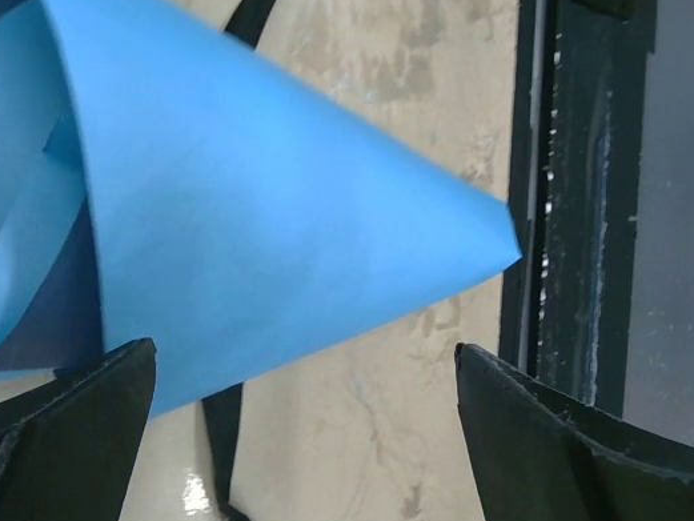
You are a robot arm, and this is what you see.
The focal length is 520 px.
Distance of point (x=674, y=105) from the lens (metres)?
0.476 metres.
Give the depth of point (x=231, y=144) relative to the camera. Report lengths in metres.
0.173 metres.
What depth does the camera see point (x=374, y=157) at (metres)?
0.226 metres.
How far into the scene is point (x=529, y=259), counting from the camera (metres)?
0.391 metres.
Could you estimate how far point (x=688, y=69) is from the camera (metres)?
0.488 metres.
Is point (x=642, y=252) more than 1 metre from where the picture was taken?
Nope.
Please report the distance between the lens and point (x=430, y=408). Report lengths in metres.
0.344 metres.
Length of the straight line joining point (x=374, y=157) and point (x=688, y=69) (metres)?
0.423 metres.
